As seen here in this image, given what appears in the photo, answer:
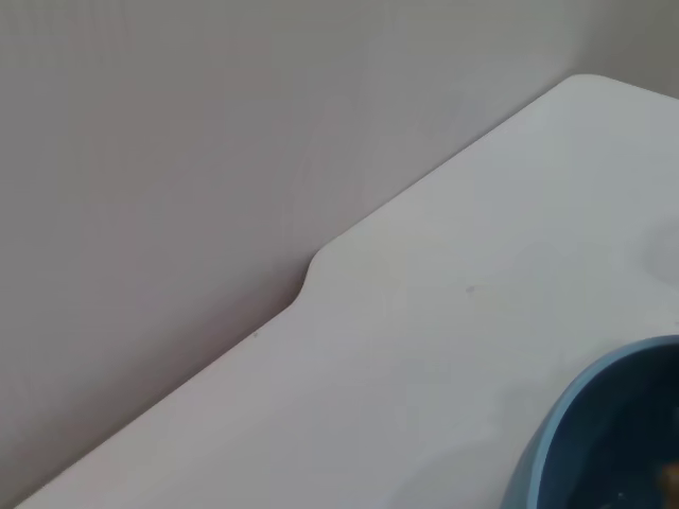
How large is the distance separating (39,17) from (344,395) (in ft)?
0.755

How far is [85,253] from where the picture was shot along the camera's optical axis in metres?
0.295

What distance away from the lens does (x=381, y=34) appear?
37.7cm

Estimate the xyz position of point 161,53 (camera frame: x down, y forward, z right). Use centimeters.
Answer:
(-8.6, 27.5, -7.2)

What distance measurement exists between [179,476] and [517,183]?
324 millimetres

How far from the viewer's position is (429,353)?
1.227 ft

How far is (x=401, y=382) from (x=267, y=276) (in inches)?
4.35

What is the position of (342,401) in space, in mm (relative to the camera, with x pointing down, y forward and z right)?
(78, 351, 5)

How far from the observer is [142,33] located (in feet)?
0.868

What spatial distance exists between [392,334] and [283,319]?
2.64 inches

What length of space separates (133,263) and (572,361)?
0.799 feet

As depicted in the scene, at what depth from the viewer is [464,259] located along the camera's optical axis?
435 mm

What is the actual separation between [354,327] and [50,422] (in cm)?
17.3

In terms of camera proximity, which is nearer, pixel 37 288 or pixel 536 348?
pixel 37 288

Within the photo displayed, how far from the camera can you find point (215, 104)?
1.017 feet

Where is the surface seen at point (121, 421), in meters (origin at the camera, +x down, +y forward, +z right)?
(0.093, 0.369, -0.119)

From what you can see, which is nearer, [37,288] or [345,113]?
[37,288]

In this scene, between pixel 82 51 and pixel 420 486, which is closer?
pixel 82 51

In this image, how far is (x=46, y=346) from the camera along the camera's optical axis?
305mm

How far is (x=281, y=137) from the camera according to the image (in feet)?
1.168

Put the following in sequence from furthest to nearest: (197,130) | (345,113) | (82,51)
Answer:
(345,113), (197,130), (82,51)

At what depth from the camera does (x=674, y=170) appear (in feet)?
1.644

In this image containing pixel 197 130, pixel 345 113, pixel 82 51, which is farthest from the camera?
pixel 345 113
